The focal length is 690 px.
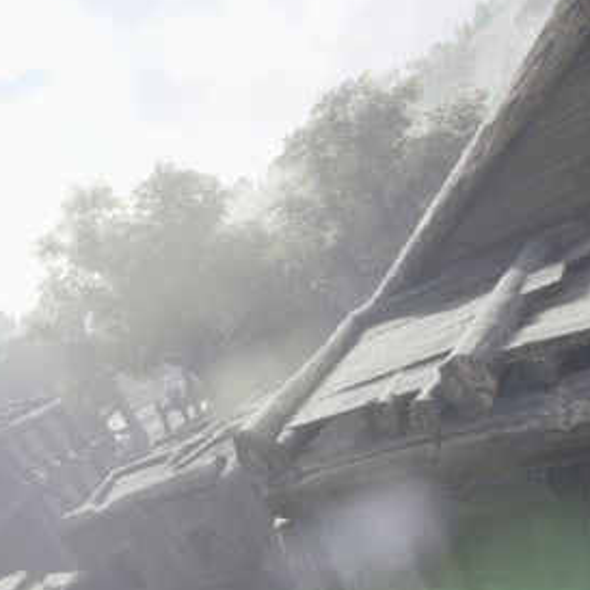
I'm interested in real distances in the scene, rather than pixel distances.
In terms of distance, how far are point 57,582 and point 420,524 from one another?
388 inches

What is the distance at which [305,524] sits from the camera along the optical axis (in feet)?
19.6

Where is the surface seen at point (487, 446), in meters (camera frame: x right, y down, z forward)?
(1.33, 1.04, 4.63)

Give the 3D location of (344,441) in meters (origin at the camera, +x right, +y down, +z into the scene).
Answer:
(0.41, 1.22, 5.56)

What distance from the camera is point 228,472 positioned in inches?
507

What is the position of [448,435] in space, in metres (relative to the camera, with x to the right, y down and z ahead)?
(1.10, 1.01, 4.83)

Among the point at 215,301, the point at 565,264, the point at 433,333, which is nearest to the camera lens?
the point at 565,264

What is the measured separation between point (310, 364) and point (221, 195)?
24.9 meters

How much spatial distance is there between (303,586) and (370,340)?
259 cm

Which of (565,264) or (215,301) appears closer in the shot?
(565,264)

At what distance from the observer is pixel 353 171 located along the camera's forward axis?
25994 mm

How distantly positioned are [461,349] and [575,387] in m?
0.79

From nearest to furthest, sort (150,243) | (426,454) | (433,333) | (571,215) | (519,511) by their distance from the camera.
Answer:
(426,454) → (433,333) → (571,215) → (519,511) → (150,243)

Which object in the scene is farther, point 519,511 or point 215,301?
point 215,301

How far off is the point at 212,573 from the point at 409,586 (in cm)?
413

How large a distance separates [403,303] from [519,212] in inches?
56.8

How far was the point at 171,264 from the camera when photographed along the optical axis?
1148 inches

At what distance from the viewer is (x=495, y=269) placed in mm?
6689

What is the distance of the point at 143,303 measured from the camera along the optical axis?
31.8m

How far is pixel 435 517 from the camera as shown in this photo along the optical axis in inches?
293

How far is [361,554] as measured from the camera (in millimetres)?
13350

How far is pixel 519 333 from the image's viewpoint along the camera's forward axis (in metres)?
4.92

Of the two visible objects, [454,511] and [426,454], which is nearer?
[426,454]
